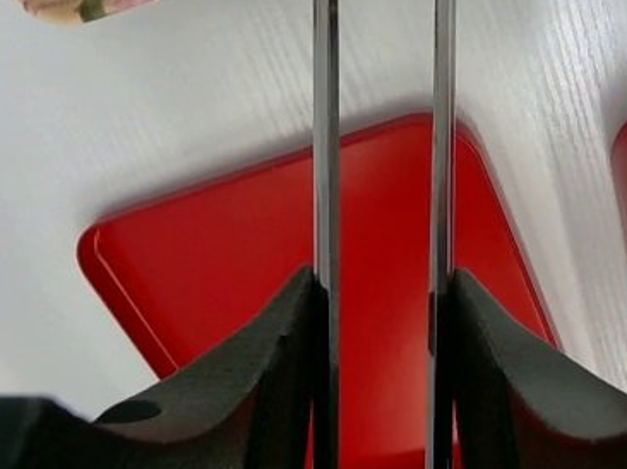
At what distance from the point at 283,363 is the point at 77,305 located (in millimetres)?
271

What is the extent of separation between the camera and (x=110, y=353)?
0.356 m

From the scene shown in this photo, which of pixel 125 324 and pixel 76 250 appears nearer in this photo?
pixel 76 250

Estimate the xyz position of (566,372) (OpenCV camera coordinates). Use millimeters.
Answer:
(33, 18, 86)

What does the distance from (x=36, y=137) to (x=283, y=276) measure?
0.385ft

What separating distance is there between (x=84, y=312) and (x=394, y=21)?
21.2cm

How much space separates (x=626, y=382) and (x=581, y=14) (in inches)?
6.49

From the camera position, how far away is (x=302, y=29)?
23.6 centimetres

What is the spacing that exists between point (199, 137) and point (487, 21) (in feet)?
0.396

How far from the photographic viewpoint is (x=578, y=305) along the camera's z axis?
270mm

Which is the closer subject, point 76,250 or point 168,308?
point 76,250

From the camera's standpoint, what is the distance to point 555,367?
0.087m

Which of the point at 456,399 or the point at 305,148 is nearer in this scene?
the point at 456,399

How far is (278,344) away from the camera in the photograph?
9.9 cm

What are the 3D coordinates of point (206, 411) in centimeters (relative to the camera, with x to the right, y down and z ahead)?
(-1.1, 1.9, 7.5)

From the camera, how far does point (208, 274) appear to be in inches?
12.23

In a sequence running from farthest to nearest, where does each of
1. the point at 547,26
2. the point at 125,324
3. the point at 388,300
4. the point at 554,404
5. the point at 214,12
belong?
1. the point at 125,324
2. the point at 388,300
3. the point at 214,12
4. the point at 547,26
5. the point at 554,404

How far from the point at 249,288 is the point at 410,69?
128 millimetres

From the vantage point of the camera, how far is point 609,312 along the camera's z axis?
0.878 ft

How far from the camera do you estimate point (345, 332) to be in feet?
1.014

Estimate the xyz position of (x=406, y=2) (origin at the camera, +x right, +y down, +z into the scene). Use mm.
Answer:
(31, -78, 222)

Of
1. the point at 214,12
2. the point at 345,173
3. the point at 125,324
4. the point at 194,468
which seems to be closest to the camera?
the point at 194,468

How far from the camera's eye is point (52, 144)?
0.292 metres
